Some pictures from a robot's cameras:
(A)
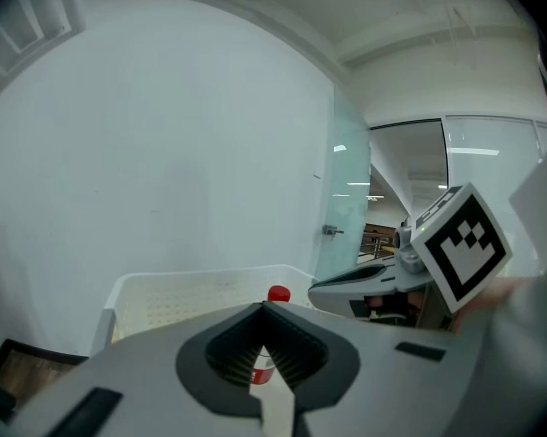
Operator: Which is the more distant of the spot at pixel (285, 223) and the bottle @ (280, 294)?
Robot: spot at pixel (285, 223)
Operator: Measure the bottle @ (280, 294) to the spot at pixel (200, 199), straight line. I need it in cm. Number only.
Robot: 64.1
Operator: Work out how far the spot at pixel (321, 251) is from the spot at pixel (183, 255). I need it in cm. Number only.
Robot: 99.1
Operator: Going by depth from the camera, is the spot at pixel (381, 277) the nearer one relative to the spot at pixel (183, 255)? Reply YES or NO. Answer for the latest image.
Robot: YES.
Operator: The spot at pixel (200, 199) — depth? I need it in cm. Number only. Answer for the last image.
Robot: 68.3
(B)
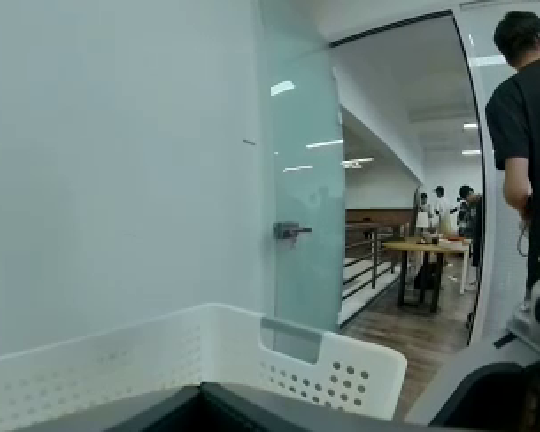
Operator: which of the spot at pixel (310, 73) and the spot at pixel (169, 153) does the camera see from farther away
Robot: spot at pixel (310, 73)
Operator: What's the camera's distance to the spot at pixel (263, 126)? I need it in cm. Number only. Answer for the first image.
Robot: 84.3
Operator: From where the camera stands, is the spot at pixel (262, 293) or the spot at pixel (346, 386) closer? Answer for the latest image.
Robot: spot at pixel (346, 386)
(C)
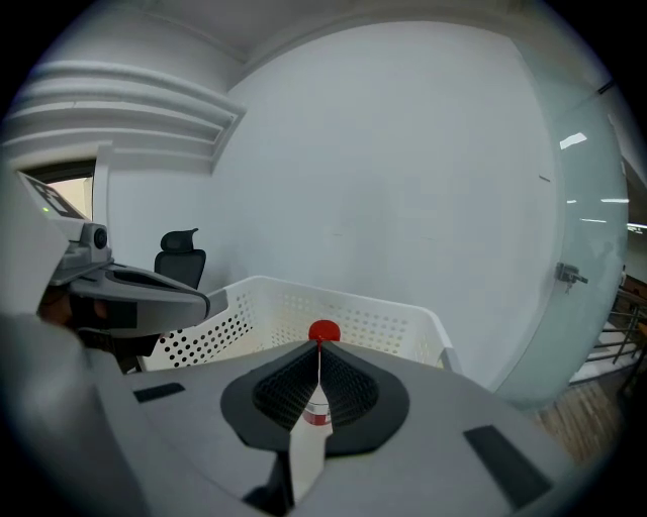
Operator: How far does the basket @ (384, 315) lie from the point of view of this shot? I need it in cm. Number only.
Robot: 22.9
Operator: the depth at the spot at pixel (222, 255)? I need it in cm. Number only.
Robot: 130.1
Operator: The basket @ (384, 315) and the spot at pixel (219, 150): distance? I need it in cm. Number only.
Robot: 170.9
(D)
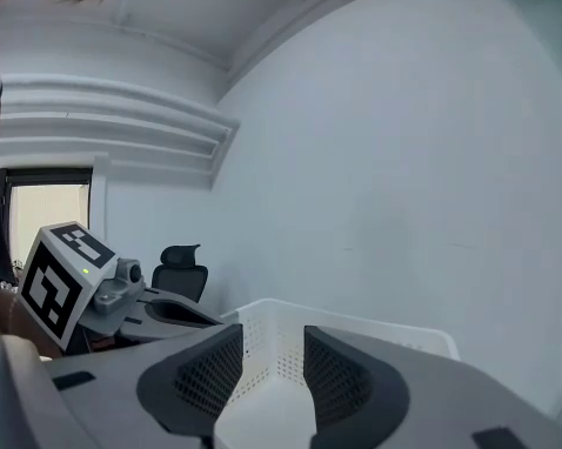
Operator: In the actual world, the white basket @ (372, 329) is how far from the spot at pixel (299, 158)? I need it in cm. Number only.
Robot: 89.4
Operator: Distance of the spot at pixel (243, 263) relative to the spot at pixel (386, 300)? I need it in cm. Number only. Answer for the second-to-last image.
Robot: 107.7
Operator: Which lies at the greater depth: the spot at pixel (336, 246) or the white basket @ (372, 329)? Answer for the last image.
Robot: spot at pixel (336, 246)
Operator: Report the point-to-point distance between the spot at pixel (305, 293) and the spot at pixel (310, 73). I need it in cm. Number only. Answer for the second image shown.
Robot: 129.5
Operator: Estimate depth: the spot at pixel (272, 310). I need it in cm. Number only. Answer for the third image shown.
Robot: 33.5
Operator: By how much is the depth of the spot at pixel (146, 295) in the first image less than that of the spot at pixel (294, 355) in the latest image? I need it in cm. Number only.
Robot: 15.2
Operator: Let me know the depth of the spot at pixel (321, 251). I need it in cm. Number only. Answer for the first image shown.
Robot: 118.6
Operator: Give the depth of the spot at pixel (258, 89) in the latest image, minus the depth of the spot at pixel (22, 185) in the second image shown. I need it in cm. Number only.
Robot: 69.3
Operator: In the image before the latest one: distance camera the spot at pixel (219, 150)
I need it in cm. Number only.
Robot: 104.7
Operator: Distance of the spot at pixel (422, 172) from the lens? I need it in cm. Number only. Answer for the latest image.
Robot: 57.1
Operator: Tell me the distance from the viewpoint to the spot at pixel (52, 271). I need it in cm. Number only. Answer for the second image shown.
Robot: 54.1
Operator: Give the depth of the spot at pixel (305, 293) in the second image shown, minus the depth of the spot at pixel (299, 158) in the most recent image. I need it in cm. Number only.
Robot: 51.2
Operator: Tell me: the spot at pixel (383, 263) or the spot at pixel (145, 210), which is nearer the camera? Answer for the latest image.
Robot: spot at pixel (383, 263)
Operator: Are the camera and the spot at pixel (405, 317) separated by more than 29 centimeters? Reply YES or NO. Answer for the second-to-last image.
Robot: NO.
